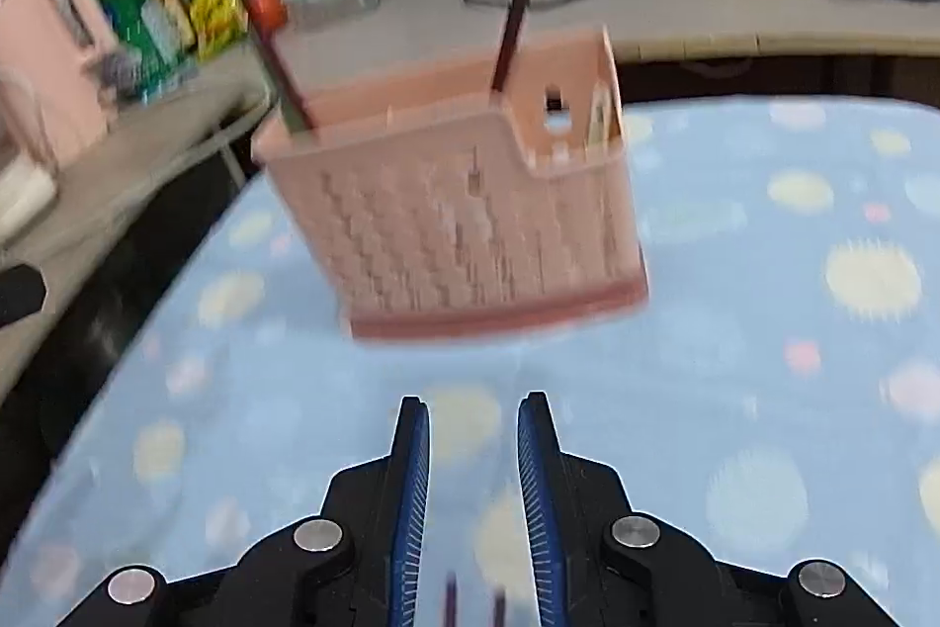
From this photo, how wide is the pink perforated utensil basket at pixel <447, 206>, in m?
0.177
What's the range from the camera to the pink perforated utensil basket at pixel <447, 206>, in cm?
30.6
